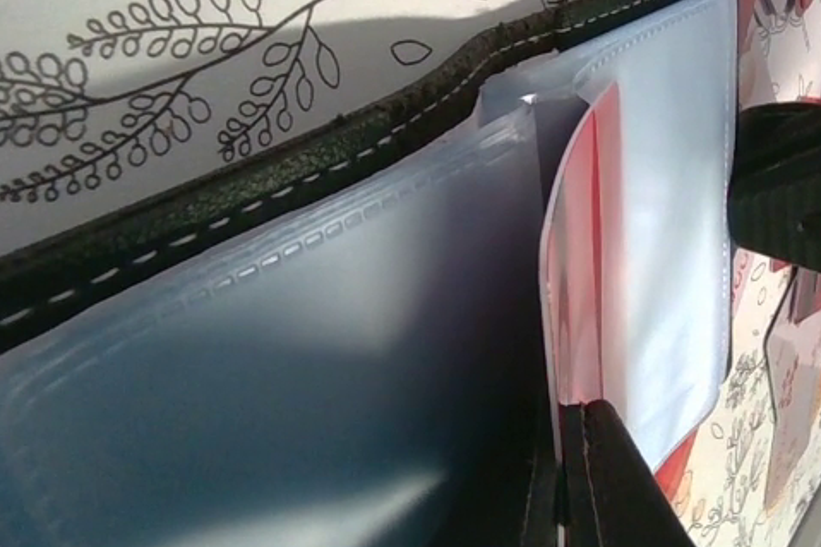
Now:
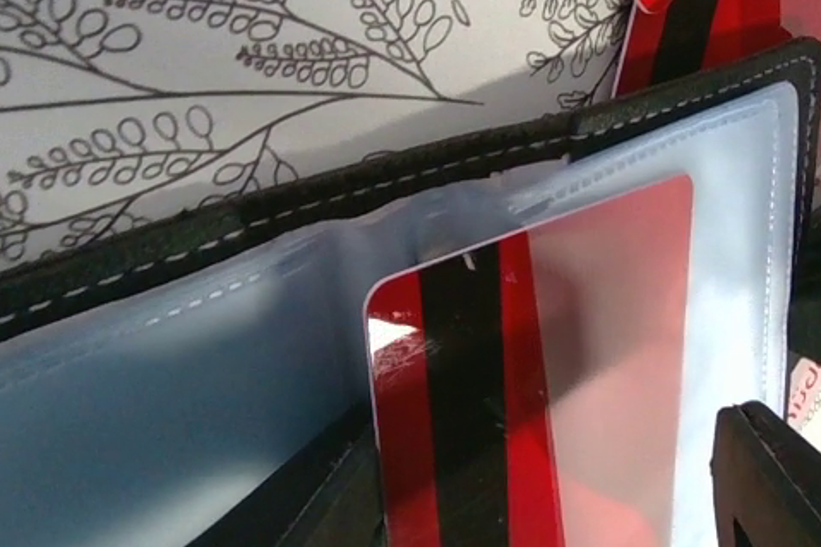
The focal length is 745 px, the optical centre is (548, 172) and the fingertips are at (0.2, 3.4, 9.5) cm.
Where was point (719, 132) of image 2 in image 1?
[680, 29]
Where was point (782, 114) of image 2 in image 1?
[728, 10]
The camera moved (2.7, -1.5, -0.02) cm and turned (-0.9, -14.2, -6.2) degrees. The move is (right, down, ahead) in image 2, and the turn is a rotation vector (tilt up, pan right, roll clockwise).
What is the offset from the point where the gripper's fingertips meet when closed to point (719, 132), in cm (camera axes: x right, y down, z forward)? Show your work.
Same point in image 1: (680, 29)
Lens distortion: small
Corrected for the turn = (680, 29) rotated by (0.9, 14.2, 6.2) degrees = (901, 31)
Disparity in x = 901 - 719 = 182 px
Pixels from centre = 901 - 548 = 353 px
Depth = (focal length * move right - pixels from centre * move ahead) / disparity = (745 * 2.7 - 353 * (-0.02)) / 182 = (2011.5 - (-7.06)) / 182 = 2018.56 / 182 = 11.1 cm
Right of the camera = (x - centre x) * depth / focal length = (719 - 548) * 11.1 / 745 = 2.5 cm
Down from the camera = (y - centre y) * depth / focal length = (132 - 172) * 11.1 / 745 = -0.6 cm
From the fingertips = (right, down, depth) - fingertips = (2.5, -0.6, 11.1) - (0.2, 3.4, 9.5) = (2.3, -4.0, 1.6) cm
Would closing now pinch that exact spot? no
